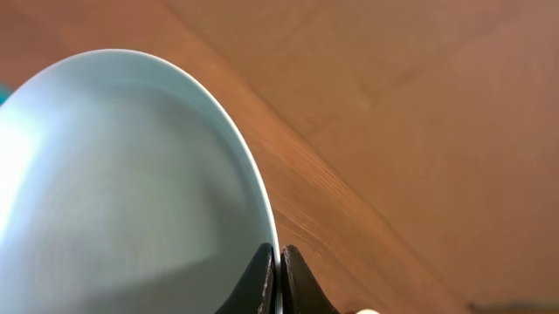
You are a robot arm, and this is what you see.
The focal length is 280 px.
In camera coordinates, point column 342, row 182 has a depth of 51cm.
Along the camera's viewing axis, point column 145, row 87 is 13cm out.
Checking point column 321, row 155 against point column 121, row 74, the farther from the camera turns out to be point column 321, row 155.
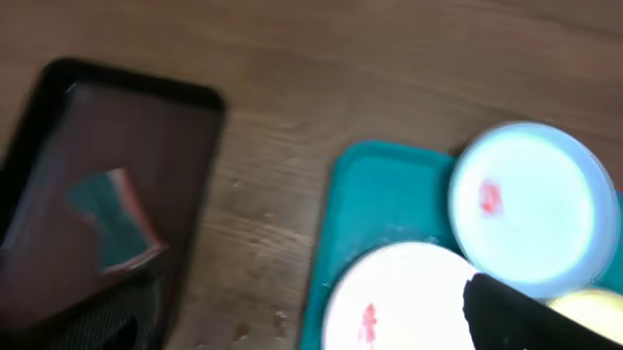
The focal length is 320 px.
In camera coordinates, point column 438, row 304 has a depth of 33cm.
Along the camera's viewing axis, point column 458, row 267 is 32cm out.
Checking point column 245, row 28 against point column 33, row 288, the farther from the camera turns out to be point column 245, row 28.
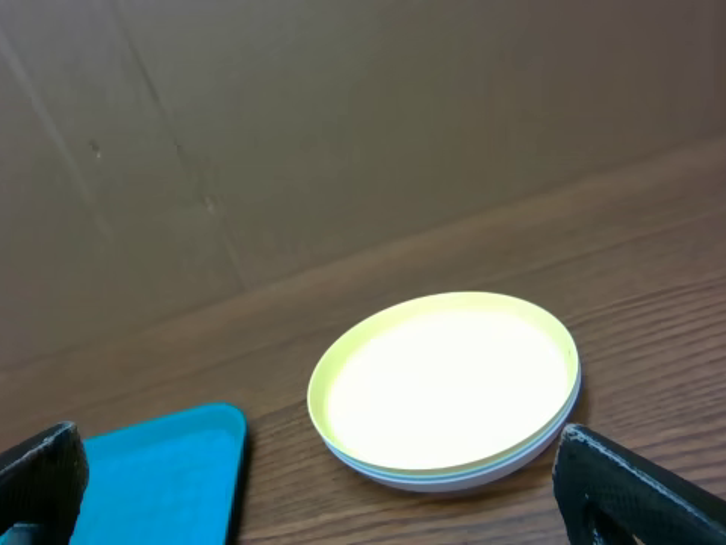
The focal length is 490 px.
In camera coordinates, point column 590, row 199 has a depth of 56cm.
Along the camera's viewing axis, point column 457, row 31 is 55cm out.
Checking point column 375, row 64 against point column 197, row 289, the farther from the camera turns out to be point column 197, row 289.
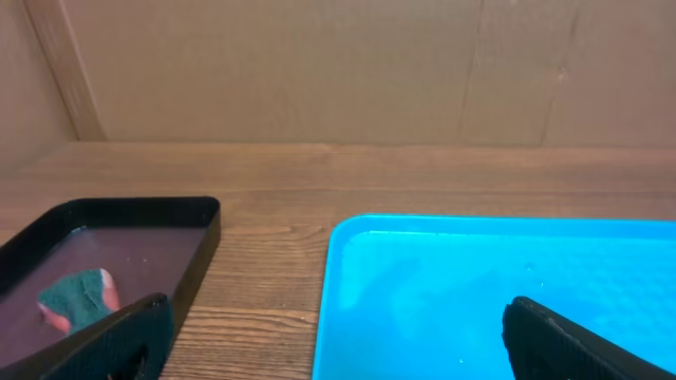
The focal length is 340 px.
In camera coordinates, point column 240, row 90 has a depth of 60cm.
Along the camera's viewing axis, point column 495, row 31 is 53cm out.
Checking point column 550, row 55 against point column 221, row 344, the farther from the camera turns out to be point column 550, row 55.
